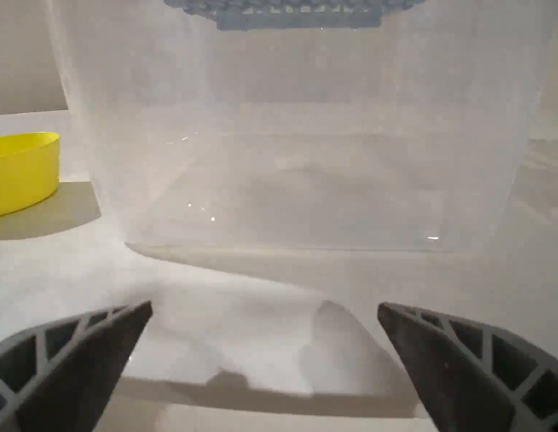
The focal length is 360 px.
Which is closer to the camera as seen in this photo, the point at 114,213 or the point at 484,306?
the point at 484,306

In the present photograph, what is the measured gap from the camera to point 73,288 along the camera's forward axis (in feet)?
0.55

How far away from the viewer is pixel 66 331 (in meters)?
0.08

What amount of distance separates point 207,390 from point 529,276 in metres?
0.17

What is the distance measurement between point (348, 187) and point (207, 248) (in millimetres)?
87

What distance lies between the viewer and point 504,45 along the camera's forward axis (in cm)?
13.8

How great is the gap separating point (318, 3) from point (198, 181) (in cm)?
10.0

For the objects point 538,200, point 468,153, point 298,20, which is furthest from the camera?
point 538,200

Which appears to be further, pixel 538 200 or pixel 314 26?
pixel 538 200

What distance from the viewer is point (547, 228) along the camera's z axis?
8.95 inches

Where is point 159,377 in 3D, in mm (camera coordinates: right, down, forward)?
(-42, 57, 120)

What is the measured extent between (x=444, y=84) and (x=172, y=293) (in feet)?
0.52

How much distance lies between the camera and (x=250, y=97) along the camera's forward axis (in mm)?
158

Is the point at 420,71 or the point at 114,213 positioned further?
the point at 114,213

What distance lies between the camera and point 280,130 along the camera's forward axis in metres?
0.17

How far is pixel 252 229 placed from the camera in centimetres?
19.5

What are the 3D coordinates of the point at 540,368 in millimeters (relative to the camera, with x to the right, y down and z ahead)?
(52, 31, 64)

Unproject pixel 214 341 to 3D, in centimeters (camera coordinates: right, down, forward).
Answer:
(-2.5, 5.0, 13.7)

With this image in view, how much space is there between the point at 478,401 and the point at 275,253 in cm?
14.0

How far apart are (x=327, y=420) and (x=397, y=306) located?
4.4 cm

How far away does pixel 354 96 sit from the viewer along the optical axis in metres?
0.15

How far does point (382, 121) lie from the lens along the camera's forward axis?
159 mm

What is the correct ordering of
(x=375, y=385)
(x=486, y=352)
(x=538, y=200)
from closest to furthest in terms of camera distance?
(x=486, y=352)
(x=375, y=385)
(x=538, y=200)
